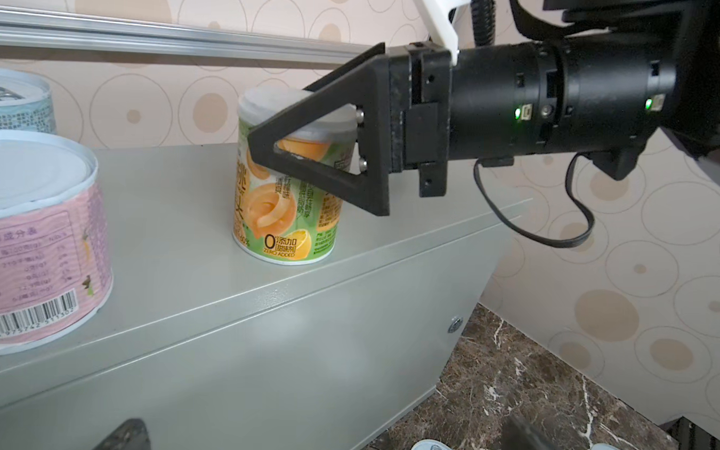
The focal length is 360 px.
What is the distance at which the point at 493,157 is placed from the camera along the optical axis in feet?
0.678

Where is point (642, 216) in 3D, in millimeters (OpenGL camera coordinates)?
(511, 13, -705)

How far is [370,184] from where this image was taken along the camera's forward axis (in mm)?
173

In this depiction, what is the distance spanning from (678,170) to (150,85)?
845 millimetres

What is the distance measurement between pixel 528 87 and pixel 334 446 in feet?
1.350

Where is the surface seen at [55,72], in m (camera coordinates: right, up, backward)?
(-0.343, 0.160, -0.372)

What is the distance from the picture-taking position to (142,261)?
0.194 metres

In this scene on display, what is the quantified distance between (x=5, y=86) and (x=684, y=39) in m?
0.363

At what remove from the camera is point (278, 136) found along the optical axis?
178 mm

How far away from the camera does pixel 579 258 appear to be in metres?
0.784

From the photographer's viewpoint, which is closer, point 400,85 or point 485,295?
point 400,85

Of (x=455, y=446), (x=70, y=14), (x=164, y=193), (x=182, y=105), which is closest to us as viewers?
(x=164, y=193)

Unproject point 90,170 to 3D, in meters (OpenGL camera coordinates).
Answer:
(-0.118, 0.022, -0.145)

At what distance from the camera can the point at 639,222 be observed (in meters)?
0.709

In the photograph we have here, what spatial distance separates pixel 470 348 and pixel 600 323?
0.934 ft

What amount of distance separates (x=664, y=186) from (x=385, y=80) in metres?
0.735

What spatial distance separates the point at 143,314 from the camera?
0.166 m

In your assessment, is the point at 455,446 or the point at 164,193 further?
the point at 455,446

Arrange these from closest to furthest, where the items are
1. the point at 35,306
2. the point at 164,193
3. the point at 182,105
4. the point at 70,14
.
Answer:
the point at 35,306, the point at 164,193, the point at 70,14, the point at 182,105

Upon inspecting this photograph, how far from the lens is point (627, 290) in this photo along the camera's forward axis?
0.742m

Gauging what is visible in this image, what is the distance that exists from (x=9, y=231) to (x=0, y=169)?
0.119 feet

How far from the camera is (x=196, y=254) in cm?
21.1

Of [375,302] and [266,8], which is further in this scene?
[266,8]
